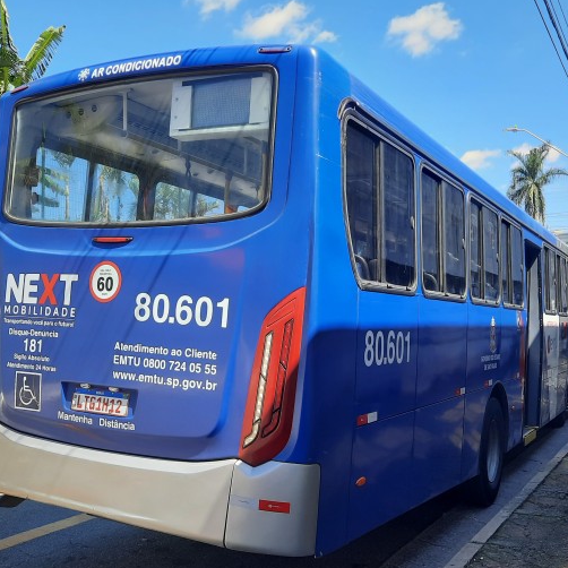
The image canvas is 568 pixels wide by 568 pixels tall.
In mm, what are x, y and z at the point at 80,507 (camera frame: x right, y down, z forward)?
(-1074, 1180, 3814)

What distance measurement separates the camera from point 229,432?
3.53m

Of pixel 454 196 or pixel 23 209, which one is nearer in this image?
pixel 23 209

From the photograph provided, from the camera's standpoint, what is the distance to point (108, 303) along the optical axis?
12.9 feet

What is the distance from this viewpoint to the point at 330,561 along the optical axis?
507 centimetres

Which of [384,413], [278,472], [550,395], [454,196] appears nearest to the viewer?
[278,472]

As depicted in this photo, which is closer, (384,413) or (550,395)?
(384,413)

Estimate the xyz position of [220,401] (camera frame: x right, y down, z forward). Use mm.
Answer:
(-315, 575, 3550)

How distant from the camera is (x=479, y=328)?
20.6ft

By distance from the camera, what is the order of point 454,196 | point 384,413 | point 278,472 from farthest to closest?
1. point 454,196
2. point 384,413
3. point 278,472

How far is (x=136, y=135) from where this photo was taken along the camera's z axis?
413 centimetres

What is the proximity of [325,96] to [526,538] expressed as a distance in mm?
4006

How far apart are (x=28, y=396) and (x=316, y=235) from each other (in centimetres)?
194

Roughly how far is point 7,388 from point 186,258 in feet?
4.66

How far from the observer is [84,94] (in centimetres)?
435

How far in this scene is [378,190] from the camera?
4304 millimetres

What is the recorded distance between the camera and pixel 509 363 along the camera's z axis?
293 inches

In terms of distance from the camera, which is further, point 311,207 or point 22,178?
point 22,178

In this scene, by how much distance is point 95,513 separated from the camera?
377cm

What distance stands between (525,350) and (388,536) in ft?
11.1

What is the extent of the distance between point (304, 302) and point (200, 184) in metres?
0.90

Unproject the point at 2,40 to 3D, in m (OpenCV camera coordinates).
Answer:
(-7.18, -6.23, 18.12)

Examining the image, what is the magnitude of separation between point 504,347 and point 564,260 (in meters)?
4.58
